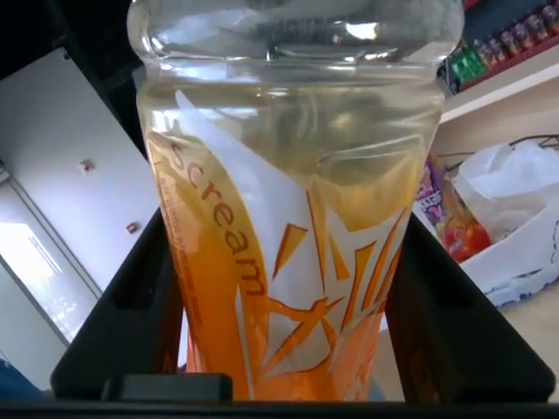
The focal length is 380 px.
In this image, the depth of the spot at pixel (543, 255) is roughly 47.0 centimeters.
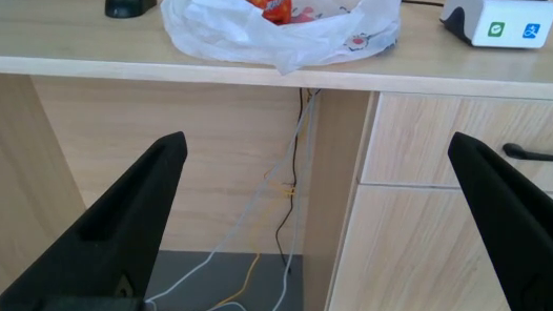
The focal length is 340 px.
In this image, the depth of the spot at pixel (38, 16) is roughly 48.3 centimeters.
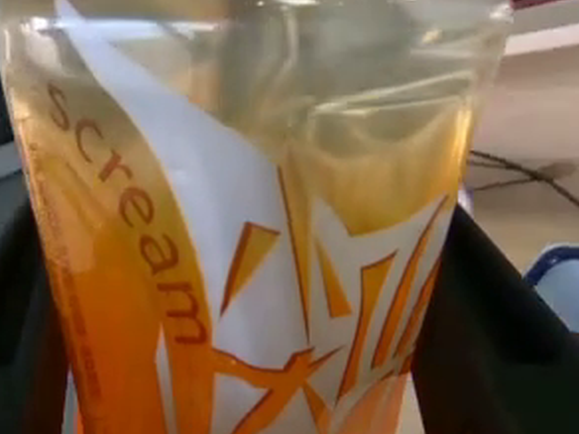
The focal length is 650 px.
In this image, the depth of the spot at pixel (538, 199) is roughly 72.6 centimeters.
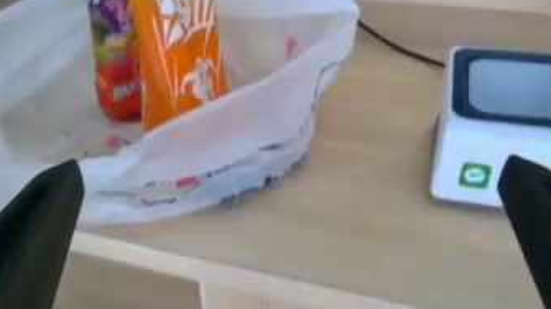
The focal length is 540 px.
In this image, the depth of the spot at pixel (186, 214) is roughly 35.9 centimeters.
